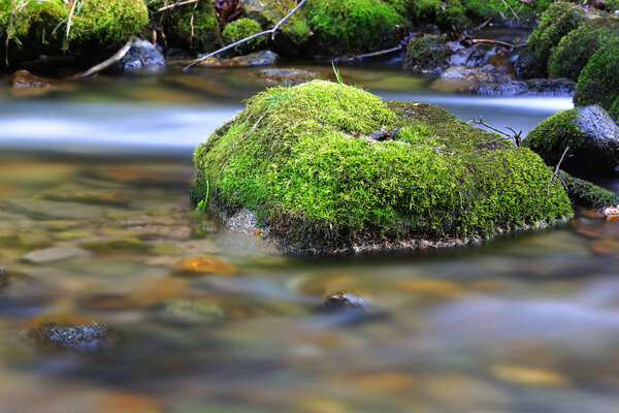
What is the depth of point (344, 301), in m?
2.816
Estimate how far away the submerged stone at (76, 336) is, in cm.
241.4
